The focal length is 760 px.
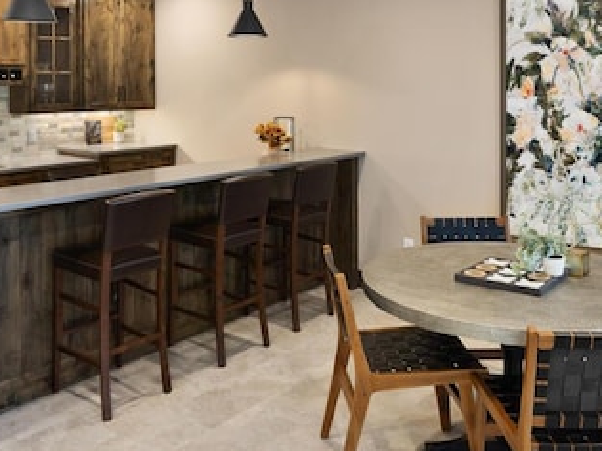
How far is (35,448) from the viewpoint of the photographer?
3.21 m

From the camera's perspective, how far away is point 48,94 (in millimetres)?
6186

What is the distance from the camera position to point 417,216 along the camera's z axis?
528cm

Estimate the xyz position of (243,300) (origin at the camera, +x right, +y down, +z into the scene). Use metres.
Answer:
(-0.34, 0.44, 4.44)

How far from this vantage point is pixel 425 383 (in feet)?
9.04

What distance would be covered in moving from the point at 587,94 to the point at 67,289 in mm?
3098

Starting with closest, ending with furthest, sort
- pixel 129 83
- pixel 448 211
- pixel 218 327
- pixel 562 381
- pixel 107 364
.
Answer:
pixel 562 381 → pixel 107 364 → pixel 218 327 → pixel 448 211 → pixel 129 83

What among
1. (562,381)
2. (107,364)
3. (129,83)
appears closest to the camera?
(562,381)

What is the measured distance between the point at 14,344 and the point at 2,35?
309 cm

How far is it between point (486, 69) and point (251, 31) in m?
1.58

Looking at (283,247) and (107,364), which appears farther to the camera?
(283,247)

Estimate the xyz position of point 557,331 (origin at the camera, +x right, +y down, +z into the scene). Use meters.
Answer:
(0.79, 0.33, 2.39)

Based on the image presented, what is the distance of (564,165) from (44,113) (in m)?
4.21

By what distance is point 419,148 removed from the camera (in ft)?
17.1

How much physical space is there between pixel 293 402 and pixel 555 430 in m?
1.56

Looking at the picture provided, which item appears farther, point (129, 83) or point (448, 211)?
point (129, 83)

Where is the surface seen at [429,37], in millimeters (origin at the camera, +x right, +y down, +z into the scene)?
(858, -1268, 5068)

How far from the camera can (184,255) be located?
14.7 feet

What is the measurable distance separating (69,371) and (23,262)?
0.63 meters

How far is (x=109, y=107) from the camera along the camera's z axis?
658 centimetres

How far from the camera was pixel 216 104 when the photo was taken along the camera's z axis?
21.3 feet

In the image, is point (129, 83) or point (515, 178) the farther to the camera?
point (129, 83)

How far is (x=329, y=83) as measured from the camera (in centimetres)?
565
